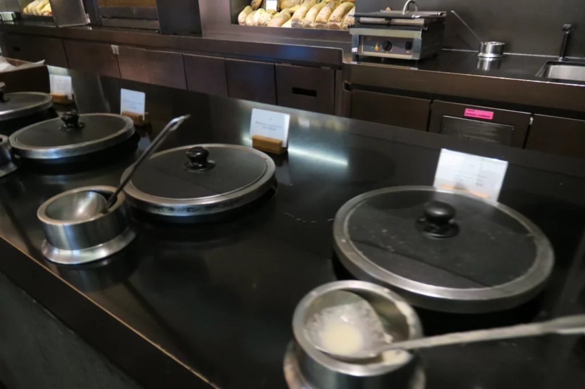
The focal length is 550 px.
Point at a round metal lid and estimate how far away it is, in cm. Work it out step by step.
Pixel: (444, 247)
Edges: (333, 225), (551, 270)
Size in pixels = √((551 − 333)² + (270 − 225)²) = 223 px
Actual size ≈ 33.1 cm
Distance from the camera = focal length × actual size / size in pixels = 550 × 33.1 / 223 = 81.6 cm
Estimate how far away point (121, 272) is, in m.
0.875
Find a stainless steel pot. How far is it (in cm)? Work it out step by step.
Pixel: (356, 373)
Edges: (285, 356), (421, 335)
Size in pixels = √((421 − 285)² + (356 − 335)²) = 138 px
Actual size ≈ 16.0 cm
Distance from the camera = focal length × actual size / size in pixels = 550 × 16.0 / 138 = 63.8 cm
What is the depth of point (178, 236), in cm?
96.3
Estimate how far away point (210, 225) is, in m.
0.994
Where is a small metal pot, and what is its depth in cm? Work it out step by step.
Pixel: (84, 231)
Edges: (45, 233), (129, 226)
Size in pixels = √((129 − 45)² + (233 − 226)²) = 84 px
Actual size ≈ 13.9 cm
Distance from the camera = focal length × actual size / size in pixels = 550 × 13.9 / 84 = 91.0 cm
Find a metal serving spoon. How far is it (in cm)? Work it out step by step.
Pixel: (97, 199)
Edges: (72, 220), (190, 115)
Size in pixels = √((190 − 72)² + (220 − 115)²) = 158 px
Actual size ≈ 27.9 cm
Distance from the camera = focal length × actual size / size in pixels = 550 × 27.9 / 158 = 97.1 cm
